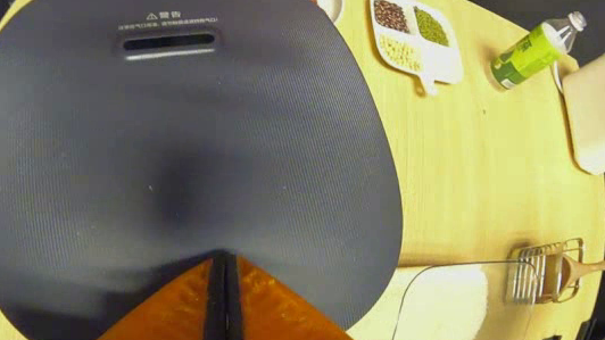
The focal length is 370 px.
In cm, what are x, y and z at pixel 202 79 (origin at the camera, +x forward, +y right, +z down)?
(15.9, -4.6, -4.8)

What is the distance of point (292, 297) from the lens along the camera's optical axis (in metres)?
0.126

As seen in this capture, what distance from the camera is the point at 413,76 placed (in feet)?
1.557

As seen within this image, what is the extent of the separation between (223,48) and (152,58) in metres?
0.036

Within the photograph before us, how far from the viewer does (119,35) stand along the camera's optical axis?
0.149 metres

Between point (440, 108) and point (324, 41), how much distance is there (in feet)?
1.123

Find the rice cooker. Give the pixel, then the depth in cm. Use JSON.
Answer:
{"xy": [171, 157], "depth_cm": 14.8}

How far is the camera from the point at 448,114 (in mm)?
480

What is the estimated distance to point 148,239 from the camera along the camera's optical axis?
0.138 m

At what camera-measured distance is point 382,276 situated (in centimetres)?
17.1

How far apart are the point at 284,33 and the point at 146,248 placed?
0.456 ft

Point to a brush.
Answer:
(597,263)

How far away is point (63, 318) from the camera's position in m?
0.117

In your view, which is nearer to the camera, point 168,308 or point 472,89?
point 168,308

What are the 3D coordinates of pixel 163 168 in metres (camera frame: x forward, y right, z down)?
(0.146, -0.058, 0.000)

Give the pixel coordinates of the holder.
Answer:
(540,271)

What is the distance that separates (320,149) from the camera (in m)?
0.172

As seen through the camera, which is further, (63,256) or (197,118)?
(197,118)
